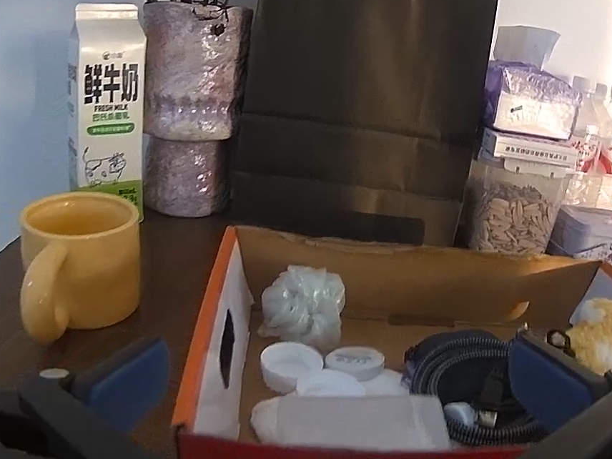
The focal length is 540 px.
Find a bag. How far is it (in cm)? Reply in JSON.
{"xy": [369, 47], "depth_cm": 54.6}
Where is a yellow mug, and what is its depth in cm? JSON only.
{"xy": [63, 273], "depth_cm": 33.1}
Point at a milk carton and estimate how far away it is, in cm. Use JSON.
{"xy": [107, 41], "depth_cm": 47.6}
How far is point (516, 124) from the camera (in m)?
0.539
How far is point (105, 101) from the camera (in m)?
0.493
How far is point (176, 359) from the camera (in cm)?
34.9
